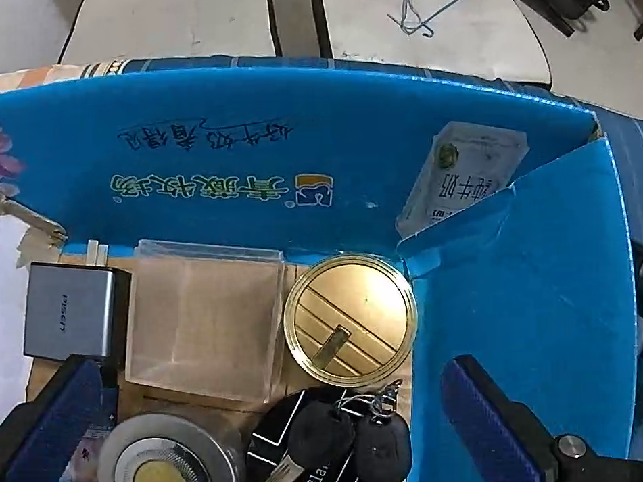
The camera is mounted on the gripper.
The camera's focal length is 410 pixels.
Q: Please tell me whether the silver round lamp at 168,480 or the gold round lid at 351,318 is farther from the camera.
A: the gold round lid
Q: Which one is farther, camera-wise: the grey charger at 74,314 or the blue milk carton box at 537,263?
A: the grey charger
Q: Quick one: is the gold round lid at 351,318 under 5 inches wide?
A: yes
